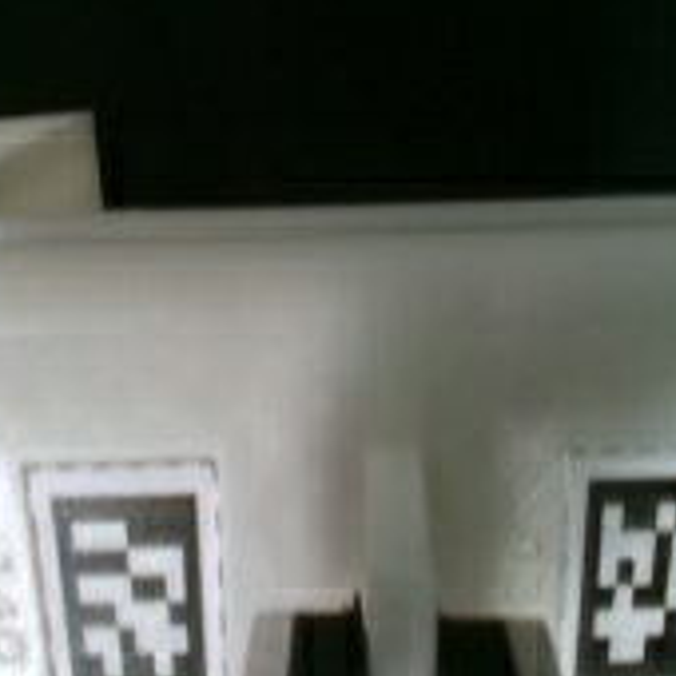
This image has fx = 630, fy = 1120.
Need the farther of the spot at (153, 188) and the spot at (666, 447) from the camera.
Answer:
The more distant is the spot at (153, 188).
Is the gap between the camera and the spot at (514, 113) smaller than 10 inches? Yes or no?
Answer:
Yes.
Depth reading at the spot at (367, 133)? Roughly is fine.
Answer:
Close to 5 inches.
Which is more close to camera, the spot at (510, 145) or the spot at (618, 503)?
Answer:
The spot at (618, 503) is in front.
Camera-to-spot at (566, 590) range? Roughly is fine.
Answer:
Estimated at 3 inches.
